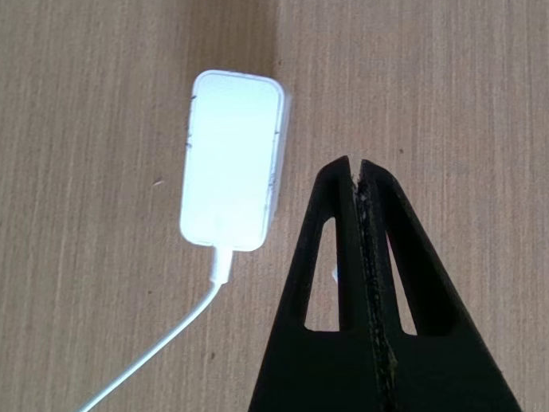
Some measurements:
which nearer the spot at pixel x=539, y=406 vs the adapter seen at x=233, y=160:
adapter seen at x=233, y=160
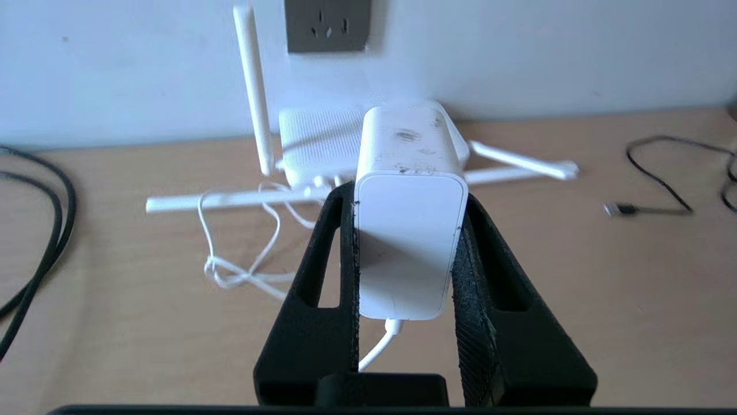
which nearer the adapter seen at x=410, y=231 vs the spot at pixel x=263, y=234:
adapter seen at x=410, y=231
